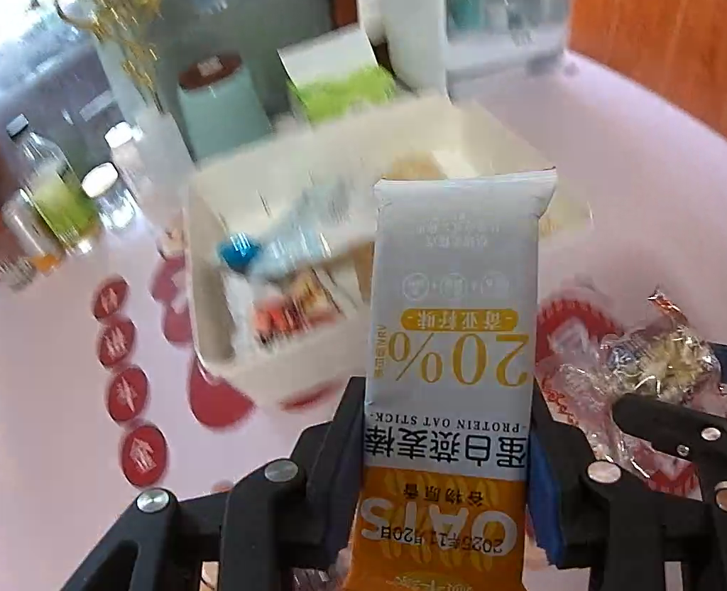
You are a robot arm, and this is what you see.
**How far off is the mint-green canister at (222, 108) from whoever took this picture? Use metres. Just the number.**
0.488

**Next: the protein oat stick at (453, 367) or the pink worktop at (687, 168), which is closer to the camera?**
protein oat stick

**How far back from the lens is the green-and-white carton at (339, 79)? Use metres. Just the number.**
0.537

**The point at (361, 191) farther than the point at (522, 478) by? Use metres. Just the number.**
0.280

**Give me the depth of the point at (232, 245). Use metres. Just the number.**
0.370

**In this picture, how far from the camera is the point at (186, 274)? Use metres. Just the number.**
0.459

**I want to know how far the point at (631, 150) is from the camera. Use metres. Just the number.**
0.486

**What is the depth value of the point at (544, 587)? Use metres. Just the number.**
0.237

